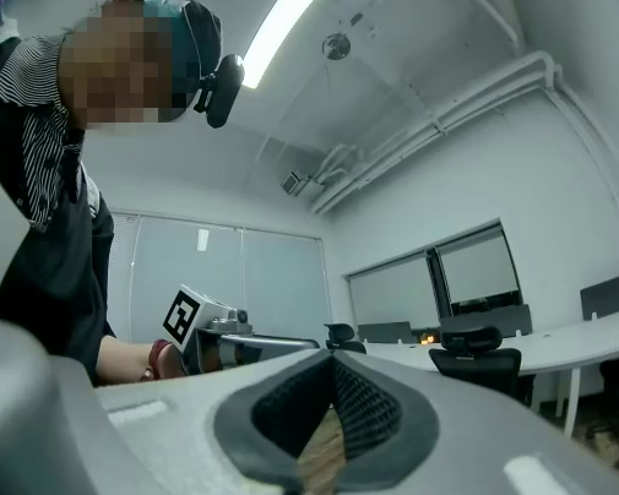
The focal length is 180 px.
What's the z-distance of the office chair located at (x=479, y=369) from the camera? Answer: about 57cm
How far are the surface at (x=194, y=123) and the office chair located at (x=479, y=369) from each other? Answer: about 396cm
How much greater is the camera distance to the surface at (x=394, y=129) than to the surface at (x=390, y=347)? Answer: about 46cm
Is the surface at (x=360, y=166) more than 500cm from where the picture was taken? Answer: no
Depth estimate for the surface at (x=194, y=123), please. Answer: about 232cm
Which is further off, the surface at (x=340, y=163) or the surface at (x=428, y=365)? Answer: the surface at (x=340, y=163)
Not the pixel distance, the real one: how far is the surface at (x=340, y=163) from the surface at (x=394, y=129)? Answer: about 94cm
